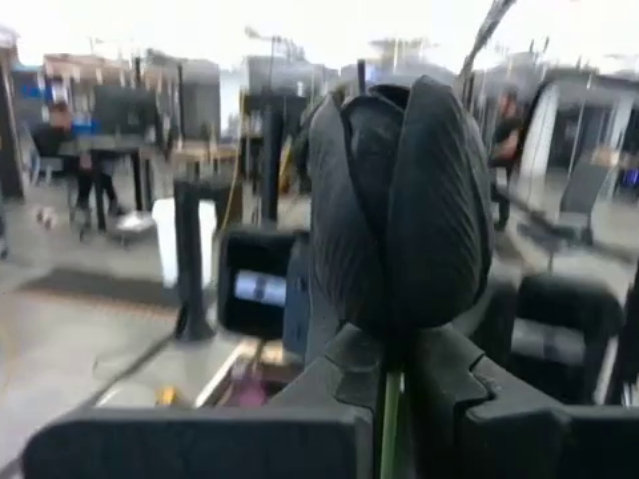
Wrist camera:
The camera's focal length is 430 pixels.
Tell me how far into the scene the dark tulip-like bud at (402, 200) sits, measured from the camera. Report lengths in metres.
Somewhere near 0.085 m.
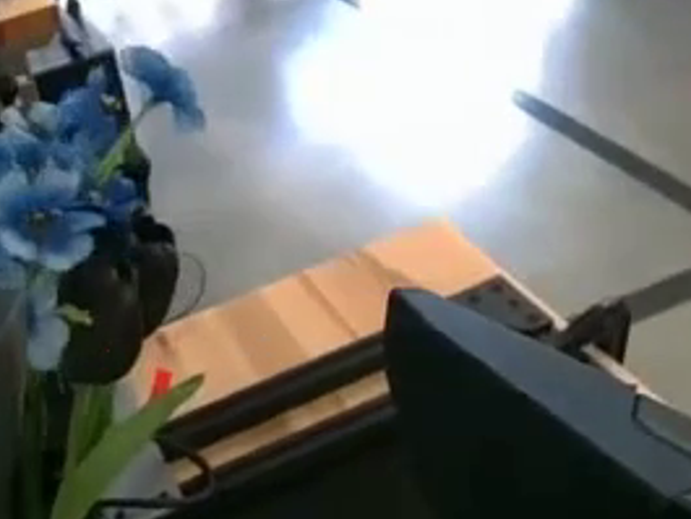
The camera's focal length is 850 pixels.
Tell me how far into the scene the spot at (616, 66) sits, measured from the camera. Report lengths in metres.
Somewhere near 2.732 m.
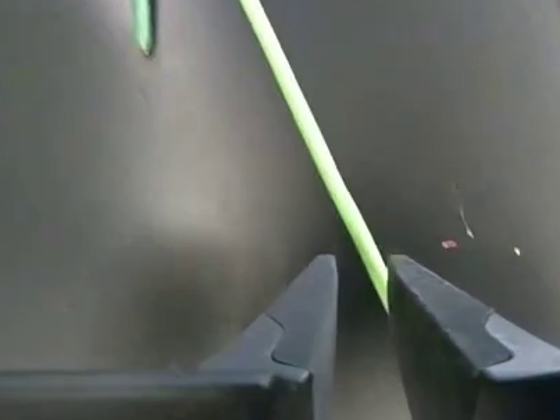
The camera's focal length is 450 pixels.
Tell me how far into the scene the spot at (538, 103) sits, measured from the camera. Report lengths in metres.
Somewhere near 0.110 m.
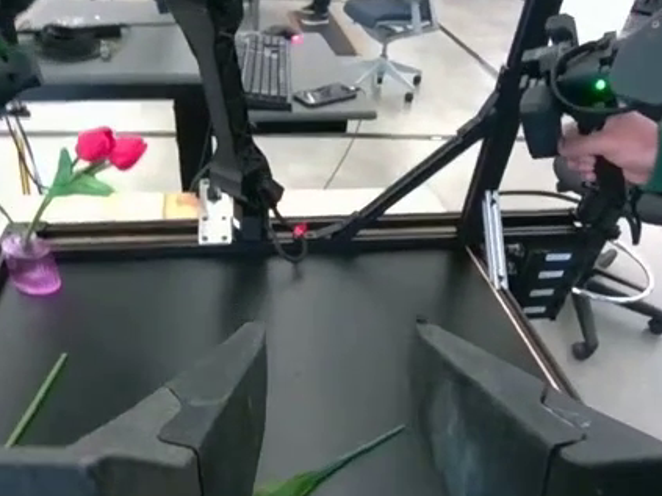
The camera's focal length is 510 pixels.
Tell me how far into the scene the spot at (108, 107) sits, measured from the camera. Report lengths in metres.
Somewhere near 3.042 m.
